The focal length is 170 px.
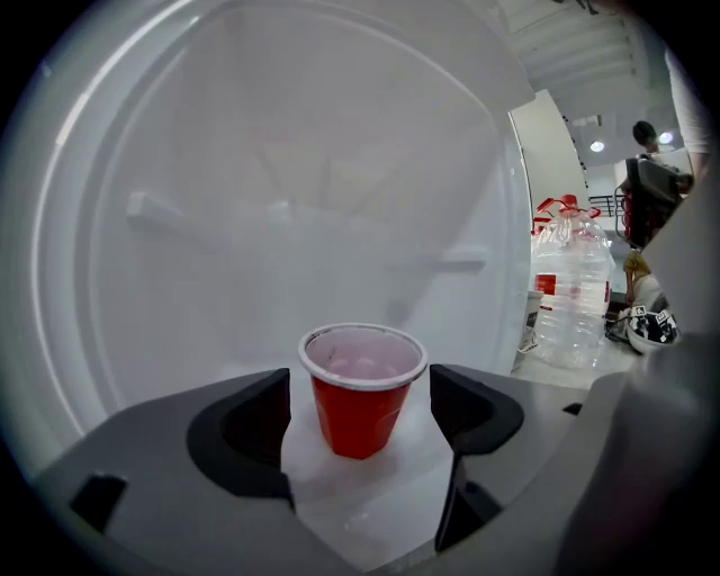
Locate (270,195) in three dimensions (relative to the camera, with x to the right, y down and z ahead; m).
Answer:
(-0.200, -0.205, 0.323)

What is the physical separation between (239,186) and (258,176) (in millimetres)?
50

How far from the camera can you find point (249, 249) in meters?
0.327

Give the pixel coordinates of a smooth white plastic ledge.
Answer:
(370, 502)

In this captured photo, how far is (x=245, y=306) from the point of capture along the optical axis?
0.334m

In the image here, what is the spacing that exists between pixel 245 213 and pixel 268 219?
58 mm

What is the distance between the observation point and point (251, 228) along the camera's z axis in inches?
12.76

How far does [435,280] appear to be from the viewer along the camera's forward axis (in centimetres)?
41.9

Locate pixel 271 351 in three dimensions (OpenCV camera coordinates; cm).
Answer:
(-20.5, 14.7, 35.0)

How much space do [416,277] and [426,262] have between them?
47 mm

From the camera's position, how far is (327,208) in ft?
1.152

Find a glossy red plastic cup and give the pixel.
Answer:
(361, 393)

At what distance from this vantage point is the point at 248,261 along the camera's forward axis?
32.8cm

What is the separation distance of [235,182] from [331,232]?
26.0 centimetres

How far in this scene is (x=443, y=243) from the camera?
41.6 centimetres

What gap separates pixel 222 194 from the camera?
11.68 inches
